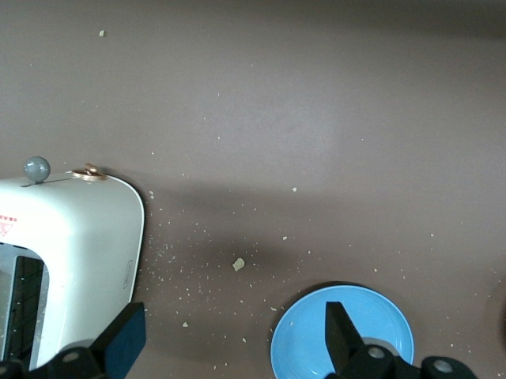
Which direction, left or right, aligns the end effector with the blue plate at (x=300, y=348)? right
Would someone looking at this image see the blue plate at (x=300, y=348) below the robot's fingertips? yes
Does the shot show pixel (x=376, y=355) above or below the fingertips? below
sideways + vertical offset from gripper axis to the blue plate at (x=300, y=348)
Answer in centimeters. 7.5 cm right and 18.7 cm down
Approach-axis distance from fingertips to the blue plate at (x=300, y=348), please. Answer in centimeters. approximately 26.2 cm
